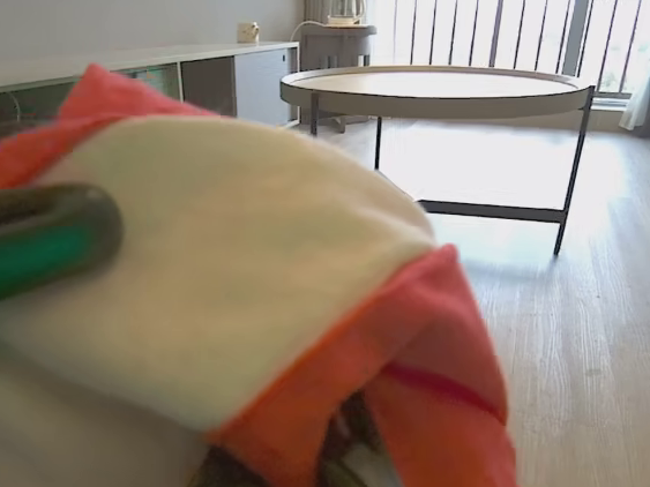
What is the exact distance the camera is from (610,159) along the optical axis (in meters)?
2.671

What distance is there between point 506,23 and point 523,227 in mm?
2072

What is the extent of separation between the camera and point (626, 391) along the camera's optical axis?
1048mm

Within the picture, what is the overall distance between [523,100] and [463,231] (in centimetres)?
60.6

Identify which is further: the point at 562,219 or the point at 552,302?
the point at 562,219

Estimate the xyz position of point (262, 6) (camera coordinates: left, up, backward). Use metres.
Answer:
(0.327, 1.250, -3.058)

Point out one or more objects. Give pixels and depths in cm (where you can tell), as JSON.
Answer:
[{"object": "low TV cabinet", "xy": [16, 81], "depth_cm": 127.0}, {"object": "round coffee table", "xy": [440, 88]}]

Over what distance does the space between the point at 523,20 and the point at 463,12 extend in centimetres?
34.3

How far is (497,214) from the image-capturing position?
1621mm

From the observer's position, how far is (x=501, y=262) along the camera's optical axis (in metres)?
1.580

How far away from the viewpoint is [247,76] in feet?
7.247

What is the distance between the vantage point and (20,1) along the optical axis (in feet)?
5.455

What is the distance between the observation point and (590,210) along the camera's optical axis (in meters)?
2.000

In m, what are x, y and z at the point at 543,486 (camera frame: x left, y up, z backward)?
(-0.318, -0.354, -0.831)

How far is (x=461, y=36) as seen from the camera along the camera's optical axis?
139.24 inches

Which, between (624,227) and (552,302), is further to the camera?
(624,227)

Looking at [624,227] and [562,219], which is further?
[624,227]

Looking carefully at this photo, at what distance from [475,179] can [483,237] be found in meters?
0.584
